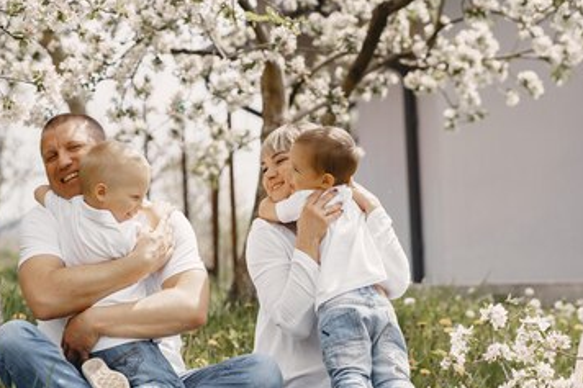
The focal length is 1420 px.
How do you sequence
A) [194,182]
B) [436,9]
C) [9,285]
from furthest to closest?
[194,182] → [436,9] → [9,285]

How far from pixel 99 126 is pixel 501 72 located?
6388 mm

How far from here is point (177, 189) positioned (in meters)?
18.2

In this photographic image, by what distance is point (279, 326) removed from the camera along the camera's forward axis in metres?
5.34

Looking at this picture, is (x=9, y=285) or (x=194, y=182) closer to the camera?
(x=9, y=285)

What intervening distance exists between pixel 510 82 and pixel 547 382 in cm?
910

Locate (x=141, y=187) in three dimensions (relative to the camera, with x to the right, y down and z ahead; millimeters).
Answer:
(-529, -23, 5020)

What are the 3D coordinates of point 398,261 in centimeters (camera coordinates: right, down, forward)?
(40, 25, 539)

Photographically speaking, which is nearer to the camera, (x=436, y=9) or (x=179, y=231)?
(x=179, y=231)

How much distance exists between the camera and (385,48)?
1195cm

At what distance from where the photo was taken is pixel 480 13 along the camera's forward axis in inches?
362

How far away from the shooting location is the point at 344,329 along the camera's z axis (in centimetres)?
505

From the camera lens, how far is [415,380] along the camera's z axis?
685 cm

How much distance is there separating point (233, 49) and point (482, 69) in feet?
6.37

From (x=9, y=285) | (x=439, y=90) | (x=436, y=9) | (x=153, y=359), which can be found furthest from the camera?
(x=439, y=90)

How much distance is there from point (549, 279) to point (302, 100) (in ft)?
11.1

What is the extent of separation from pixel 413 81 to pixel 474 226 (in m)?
2.98

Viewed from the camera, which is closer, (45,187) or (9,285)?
(45,187)

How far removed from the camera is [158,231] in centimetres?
517

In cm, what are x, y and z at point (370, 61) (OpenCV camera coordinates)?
(60, -100, 1075)

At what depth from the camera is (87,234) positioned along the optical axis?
16.7 ft

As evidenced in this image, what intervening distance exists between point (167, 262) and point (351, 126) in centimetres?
994

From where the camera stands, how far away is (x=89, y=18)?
6963 mm
